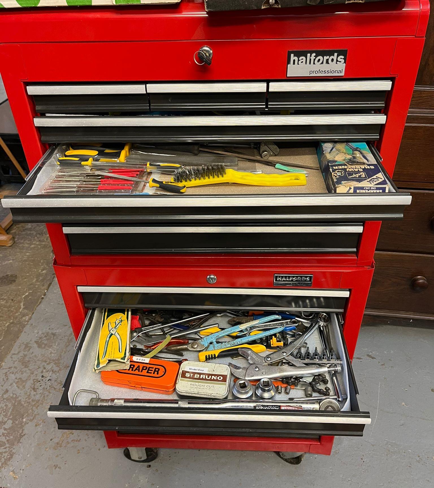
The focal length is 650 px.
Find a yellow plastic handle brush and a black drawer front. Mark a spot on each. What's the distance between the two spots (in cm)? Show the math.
Yellow plastic handle brush: at (233, 177), depth ≈ 109.4 cm
Black drawer front: at (208, 217), depth ≈ 103.1 cm
Difference in the image plane ≈ 8.2 cm
Depth difference = 109.4 − 103.1 = 6.3 cm
Total distance = √(difference in the image plane² + depth difference²) = √(8.2² + 6.3²) = 10.3 cm
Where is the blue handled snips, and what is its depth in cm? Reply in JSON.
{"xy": [238, 341], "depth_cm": 126.0}
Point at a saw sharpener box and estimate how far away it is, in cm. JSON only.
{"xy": [350, 169], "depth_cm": 105.2}
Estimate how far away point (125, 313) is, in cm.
132.7
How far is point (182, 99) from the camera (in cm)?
106.8
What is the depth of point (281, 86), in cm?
104.4
